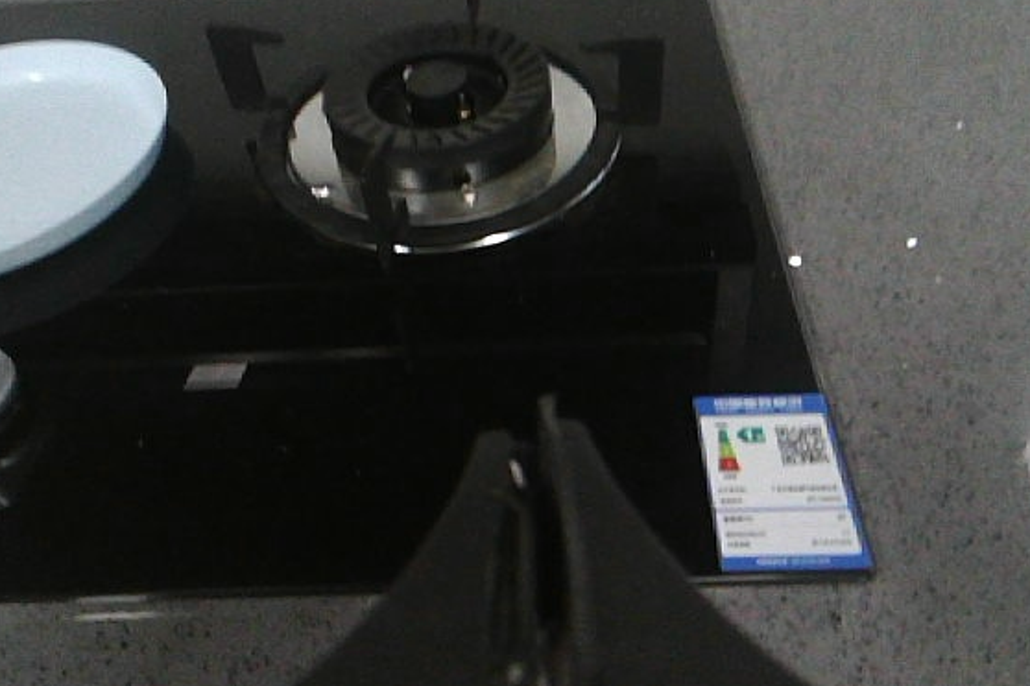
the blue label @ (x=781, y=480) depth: 30.7 centimetres
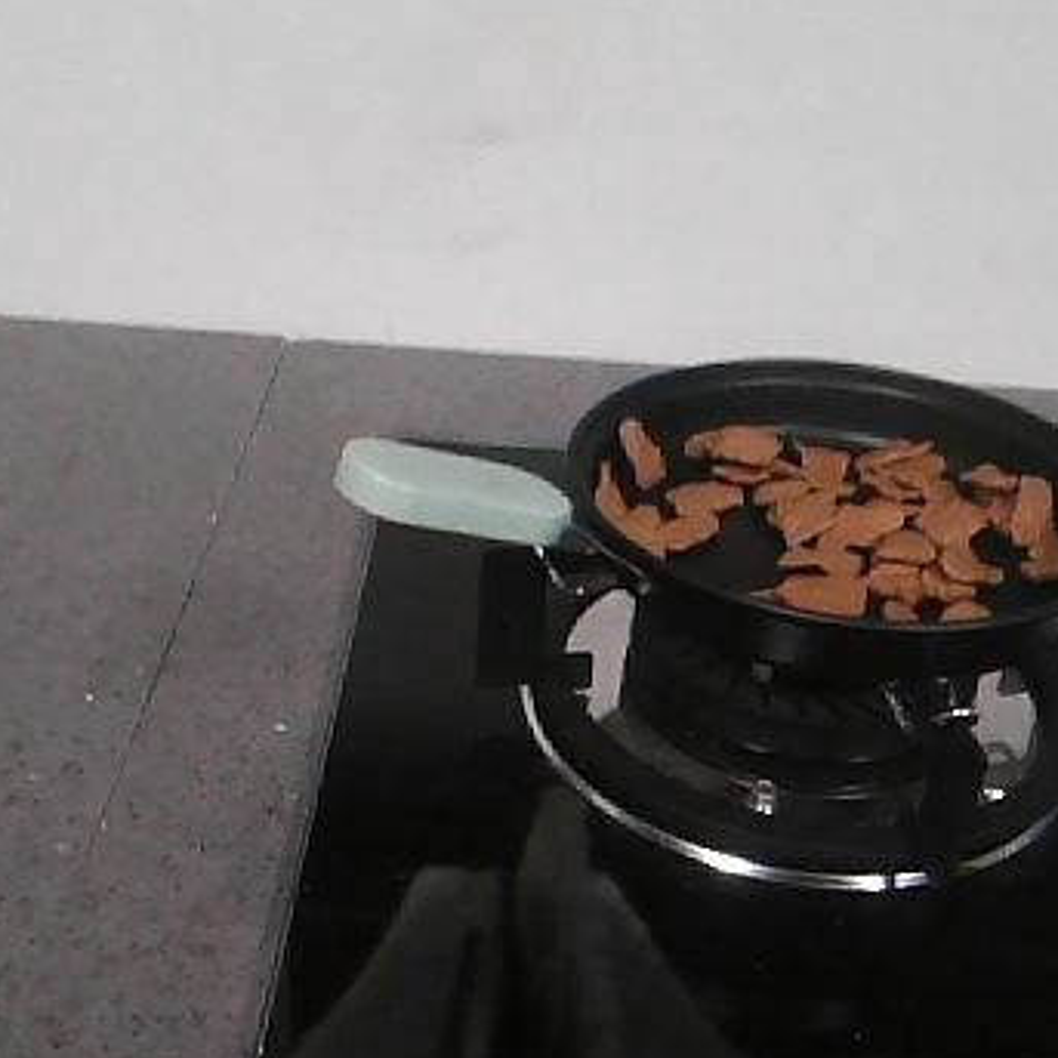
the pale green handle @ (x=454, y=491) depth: 37.1 centimetres
